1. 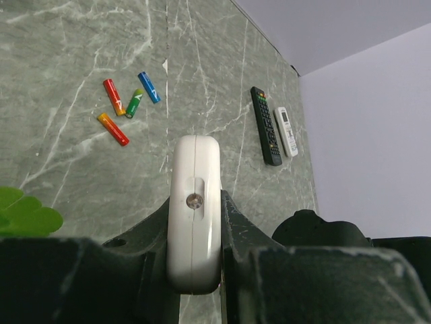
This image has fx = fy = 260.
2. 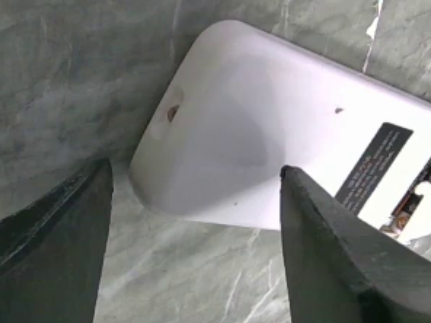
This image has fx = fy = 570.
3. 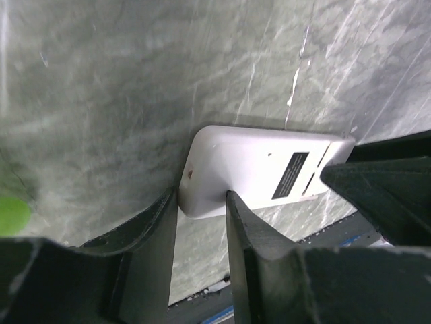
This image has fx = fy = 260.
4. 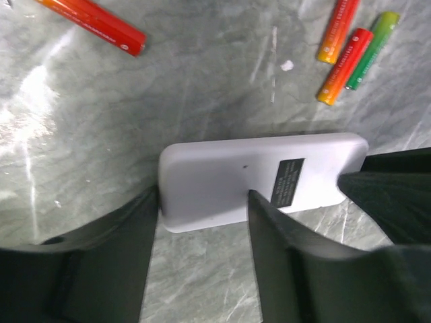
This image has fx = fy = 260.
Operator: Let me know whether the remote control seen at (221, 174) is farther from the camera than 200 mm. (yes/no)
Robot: No.
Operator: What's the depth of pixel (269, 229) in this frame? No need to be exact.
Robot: 98 mm.
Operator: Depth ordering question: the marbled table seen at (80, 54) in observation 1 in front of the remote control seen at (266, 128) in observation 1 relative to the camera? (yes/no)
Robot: Yes.
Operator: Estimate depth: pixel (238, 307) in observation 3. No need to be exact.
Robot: 92 mm.
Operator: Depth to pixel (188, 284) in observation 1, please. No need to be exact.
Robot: 79 mm.
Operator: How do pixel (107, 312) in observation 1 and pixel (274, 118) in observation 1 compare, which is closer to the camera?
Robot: Pixel (107, 312) in observation 1.
